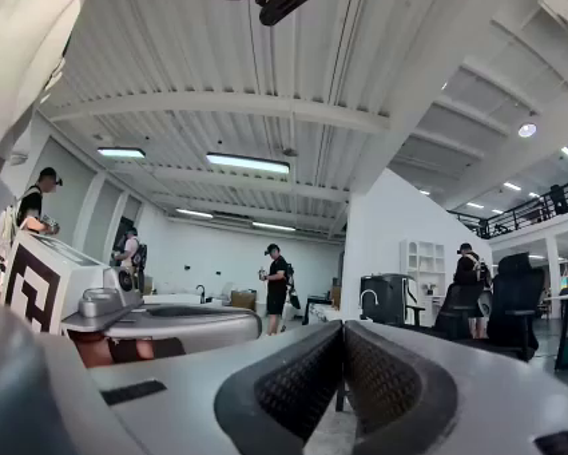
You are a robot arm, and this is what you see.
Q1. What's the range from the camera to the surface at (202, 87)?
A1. 1.91 m

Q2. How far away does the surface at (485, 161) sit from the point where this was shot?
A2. 4.54 m

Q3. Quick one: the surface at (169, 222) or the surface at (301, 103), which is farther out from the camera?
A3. the surface at (169, 222)

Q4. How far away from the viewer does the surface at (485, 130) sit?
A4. 3.83 m

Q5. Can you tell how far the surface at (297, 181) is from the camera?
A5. 3.47 m

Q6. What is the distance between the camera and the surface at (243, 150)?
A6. 2.91 m

